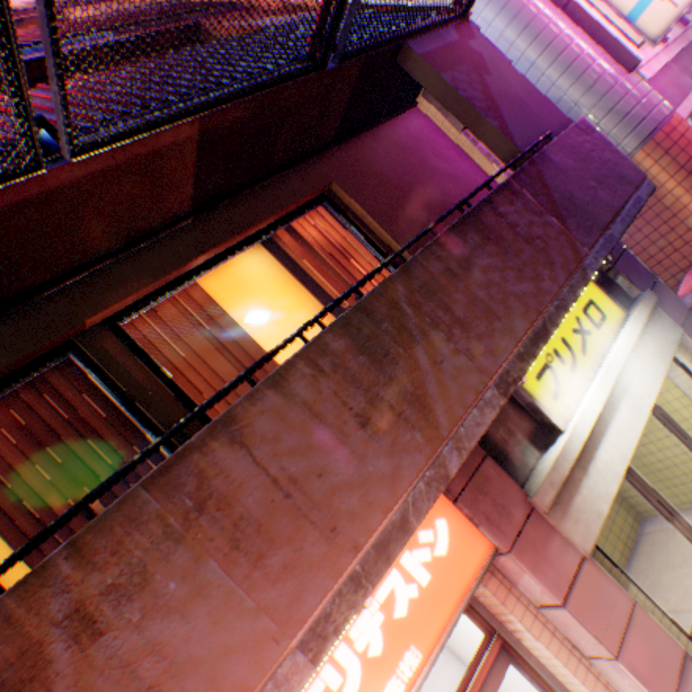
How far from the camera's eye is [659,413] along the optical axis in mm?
5475

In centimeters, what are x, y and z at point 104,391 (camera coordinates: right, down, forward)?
(-194, 36, 436)

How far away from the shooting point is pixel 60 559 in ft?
7.66

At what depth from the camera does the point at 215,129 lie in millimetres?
4124

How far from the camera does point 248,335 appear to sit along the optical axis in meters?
4.96

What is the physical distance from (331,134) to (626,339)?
410cm

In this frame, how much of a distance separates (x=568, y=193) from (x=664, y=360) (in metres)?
2.39

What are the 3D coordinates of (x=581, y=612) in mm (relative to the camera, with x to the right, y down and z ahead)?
(1908, 2142, 3942)

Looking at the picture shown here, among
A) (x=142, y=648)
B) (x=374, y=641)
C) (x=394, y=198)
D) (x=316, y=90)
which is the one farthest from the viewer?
(x=394, y=198)

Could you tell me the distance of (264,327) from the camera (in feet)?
17.6

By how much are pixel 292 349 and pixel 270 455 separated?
2.62 m

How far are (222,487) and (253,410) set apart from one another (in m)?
0.44

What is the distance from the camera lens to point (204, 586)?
2447mm

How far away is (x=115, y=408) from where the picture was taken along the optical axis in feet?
14.1

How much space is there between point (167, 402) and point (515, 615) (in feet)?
11.0

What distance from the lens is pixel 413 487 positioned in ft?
9.79

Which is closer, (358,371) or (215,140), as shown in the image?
(358,371)

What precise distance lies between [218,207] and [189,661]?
3.90 m

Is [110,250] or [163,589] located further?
[110,250]

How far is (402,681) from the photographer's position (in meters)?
3.44

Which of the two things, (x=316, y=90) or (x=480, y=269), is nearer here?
(x=480, y=269)

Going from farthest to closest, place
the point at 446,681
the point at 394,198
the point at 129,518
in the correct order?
the point at 446,681 → the point at 394,198 → the point at 129,518

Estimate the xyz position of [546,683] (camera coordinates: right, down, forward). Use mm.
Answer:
(1762, 2924, 4310)
